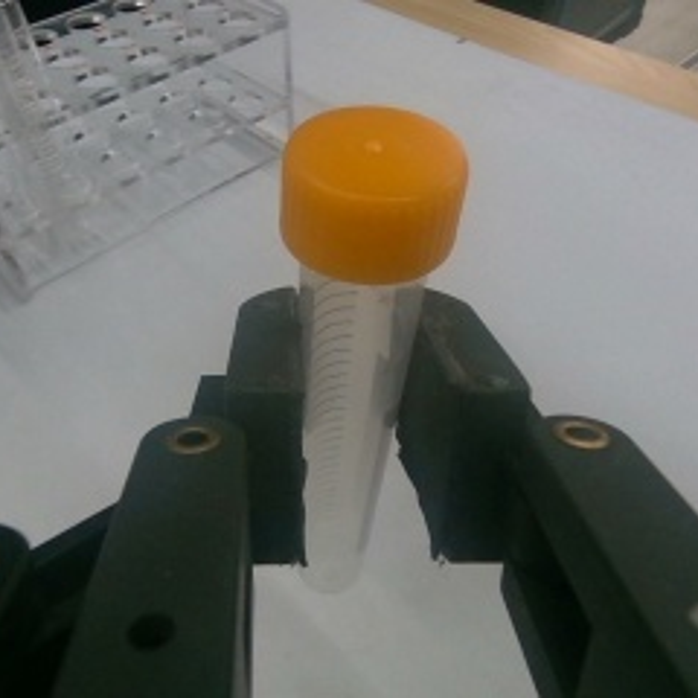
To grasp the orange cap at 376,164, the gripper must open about 1.7 cm.
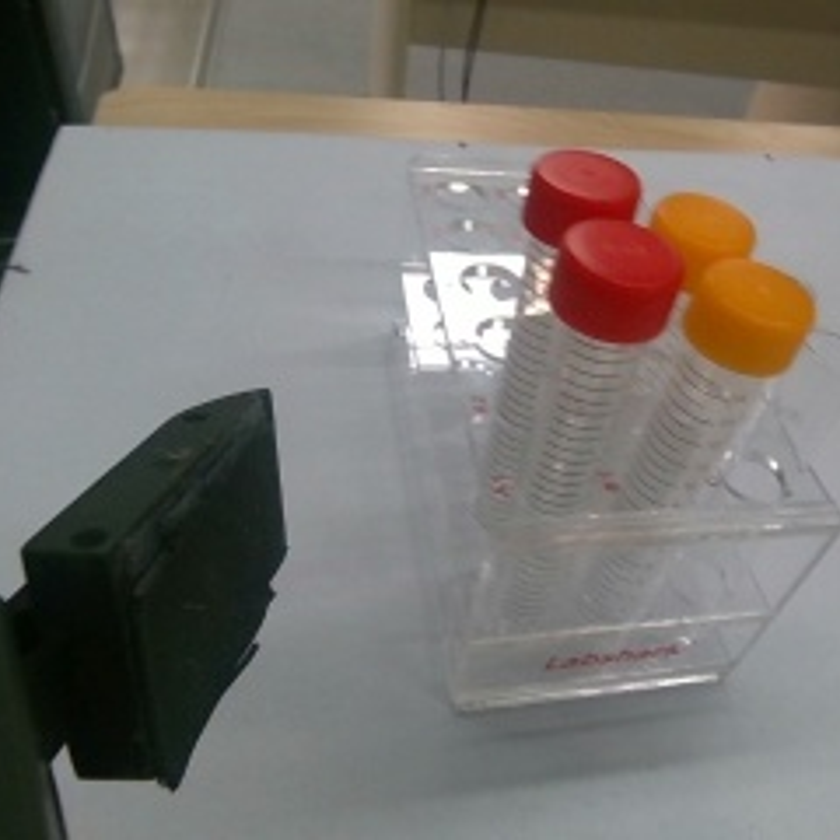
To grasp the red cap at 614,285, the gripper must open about 1.9 cm.
